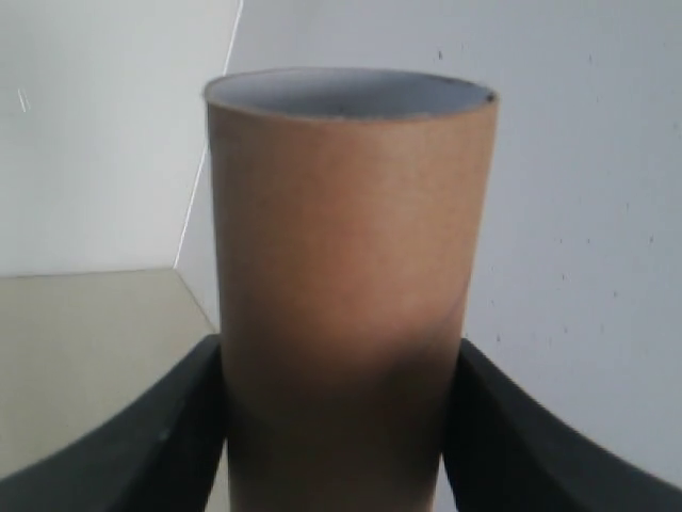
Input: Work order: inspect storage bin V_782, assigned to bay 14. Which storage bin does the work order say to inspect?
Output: V_782
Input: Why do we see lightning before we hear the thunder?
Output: Light travels much faster than sound, so the flash reaches us first.
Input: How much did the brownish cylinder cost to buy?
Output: The photo can't tell me that.
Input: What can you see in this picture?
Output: A brownish-orange cylinder, two dark gripper fingers, and pale surfaces, one with small dark marks.
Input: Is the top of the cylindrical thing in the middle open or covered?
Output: Its top is open, and you can see part of the inside.
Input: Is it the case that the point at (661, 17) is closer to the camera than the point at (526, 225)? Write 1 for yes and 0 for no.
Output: 1
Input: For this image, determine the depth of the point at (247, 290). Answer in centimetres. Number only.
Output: 8.0
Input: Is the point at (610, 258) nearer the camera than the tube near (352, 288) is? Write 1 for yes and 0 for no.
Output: 0
